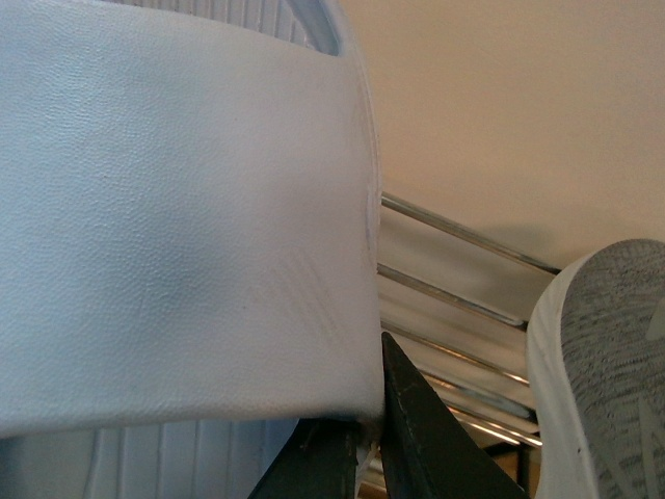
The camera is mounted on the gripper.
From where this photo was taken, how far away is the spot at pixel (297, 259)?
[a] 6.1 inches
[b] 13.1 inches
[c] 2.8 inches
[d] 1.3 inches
c
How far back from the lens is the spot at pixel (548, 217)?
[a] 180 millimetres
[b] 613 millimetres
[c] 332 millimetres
c
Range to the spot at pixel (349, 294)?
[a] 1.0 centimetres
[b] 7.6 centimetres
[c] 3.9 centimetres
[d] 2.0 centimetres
b
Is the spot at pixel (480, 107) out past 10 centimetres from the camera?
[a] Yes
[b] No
a
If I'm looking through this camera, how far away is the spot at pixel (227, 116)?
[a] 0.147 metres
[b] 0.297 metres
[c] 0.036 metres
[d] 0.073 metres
d
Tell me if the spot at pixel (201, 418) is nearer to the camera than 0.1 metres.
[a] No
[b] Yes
b
